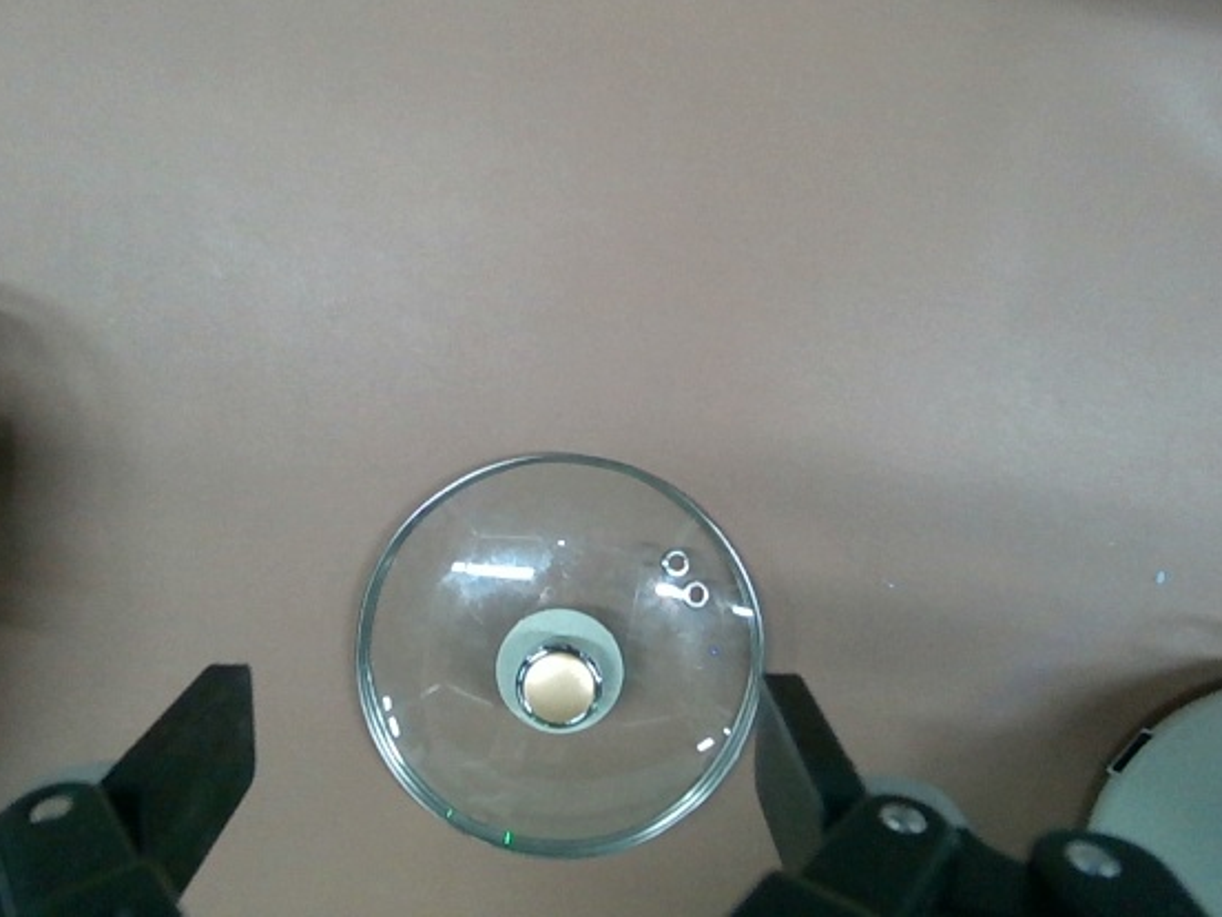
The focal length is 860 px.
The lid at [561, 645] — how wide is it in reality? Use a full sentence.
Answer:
The physical width of the lid at [561, 645] comes out to 0.241 m.
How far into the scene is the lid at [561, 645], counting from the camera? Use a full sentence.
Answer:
The lid at [561, 645] sits 0.460 m from the camera.
